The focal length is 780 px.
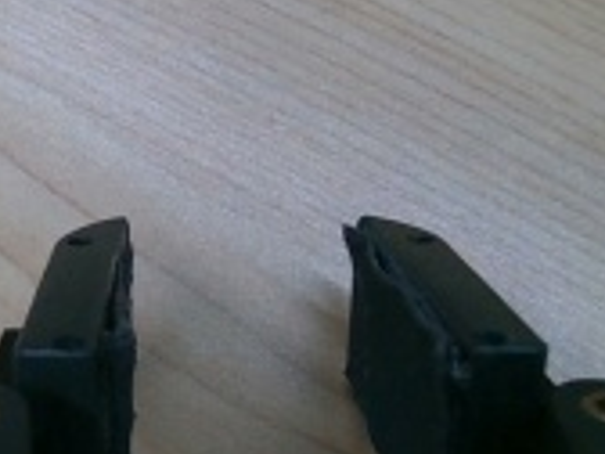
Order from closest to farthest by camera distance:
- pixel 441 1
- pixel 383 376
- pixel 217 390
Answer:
pixel 383 376 → pixel 217 390 → pixel 441 1

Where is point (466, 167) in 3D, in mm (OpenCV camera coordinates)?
(25, -9, 128)

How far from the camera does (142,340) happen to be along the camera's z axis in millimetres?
111

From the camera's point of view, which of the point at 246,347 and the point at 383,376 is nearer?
the point at 383,376

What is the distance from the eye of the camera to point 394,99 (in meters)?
0.13

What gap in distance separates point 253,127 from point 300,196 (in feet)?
0.04

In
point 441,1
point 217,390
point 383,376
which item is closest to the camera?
point 383,376

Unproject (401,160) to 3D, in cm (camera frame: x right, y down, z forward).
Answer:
(1.5, -1.0, 12.7)

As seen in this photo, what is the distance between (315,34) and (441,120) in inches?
0.99

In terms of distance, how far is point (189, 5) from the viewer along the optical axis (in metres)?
0.13

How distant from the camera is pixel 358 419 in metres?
0.11

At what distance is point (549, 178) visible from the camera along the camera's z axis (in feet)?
0.42

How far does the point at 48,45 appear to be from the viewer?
126 millimetres

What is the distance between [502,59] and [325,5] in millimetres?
30

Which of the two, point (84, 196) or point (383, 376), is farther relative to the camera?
point (84, 196)

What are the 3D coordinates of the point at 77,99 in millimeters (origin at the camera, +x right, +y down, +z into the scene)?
(-37, -21, 123)

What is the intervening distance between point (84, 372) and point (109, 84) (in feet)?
0.23

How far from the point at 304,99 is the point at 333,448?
0.05 metres

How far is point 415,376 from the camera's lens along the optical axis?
0.263ft

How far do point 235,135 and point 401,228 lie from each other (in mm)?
40

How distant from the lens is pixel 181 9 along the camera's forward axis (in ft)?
0.43

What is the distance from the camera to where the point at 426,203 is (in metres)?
0.12

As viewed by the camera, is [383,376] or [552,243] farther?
[552,243]
